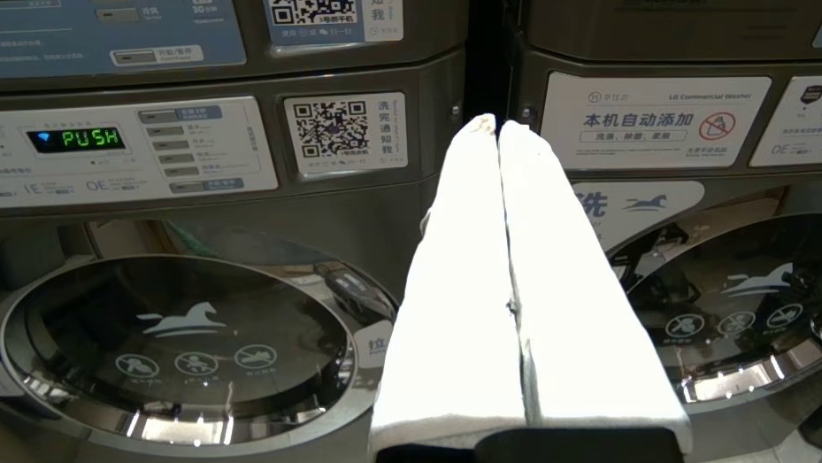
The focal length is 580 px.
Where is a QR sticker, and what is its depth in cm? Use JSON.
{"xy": [346, 132], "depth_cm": 51.7}
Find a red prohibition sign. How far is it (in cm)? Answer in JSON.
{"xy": [718, 127], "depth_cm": 54.0}
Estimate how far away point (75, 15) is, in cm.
40.3
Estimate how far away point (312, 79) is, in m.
0.469
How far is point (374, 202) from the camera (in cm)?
58.6
